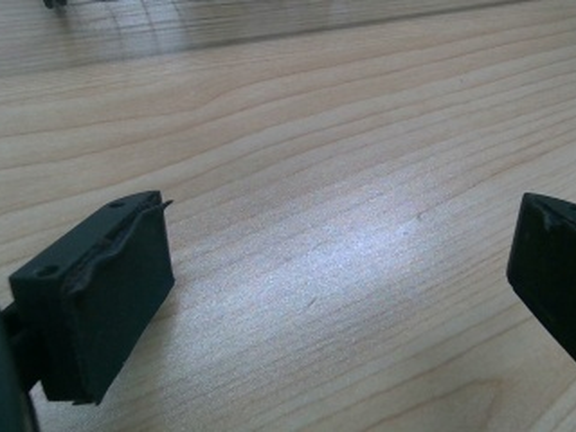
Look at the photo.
Q: Which is closer to the camera if you compare the point at (281,143) and the point at (454,44)?
A: The point at (281,143).
Q: Looking at this photo, is the point at (247,279) or the point at (33,36) farther from where the picture was taken?
A: The point at (33,36).
Q: Compare the point at (157,222) with the point at (276,216): which one is closer to the camera?
A: The point at (157,222).
Q: Report the depth value at the point at (186,198). Use mm.
A: About 124 millimetres.
Q: Length of the straight line joining the point at (281,143) and the point at (454,44)? Use mm.
A: About 117 millimetres.
